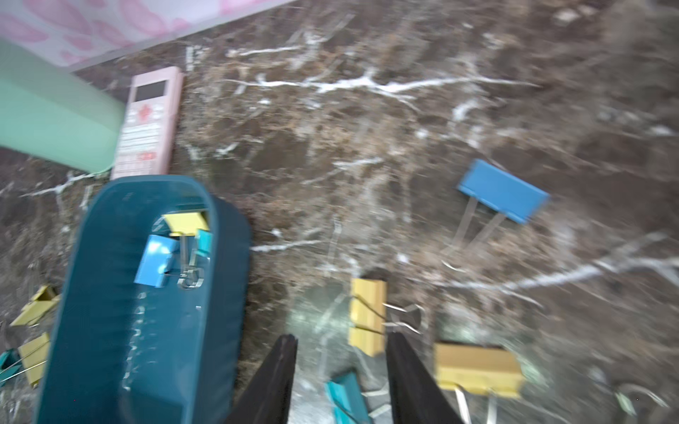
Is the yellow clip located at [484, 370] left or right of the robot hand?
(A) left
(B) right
(B) right
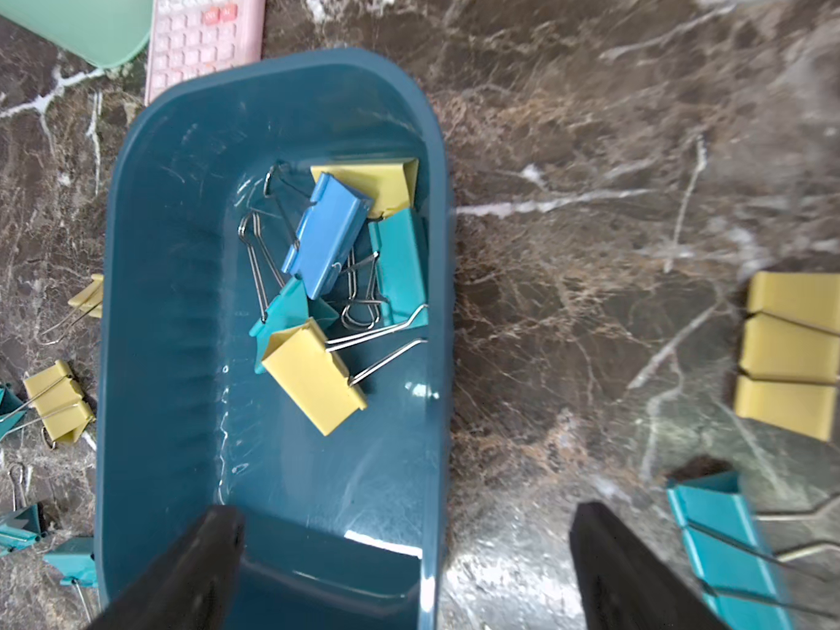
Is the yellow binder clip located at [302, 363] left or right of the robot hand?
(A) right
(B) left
(B) left
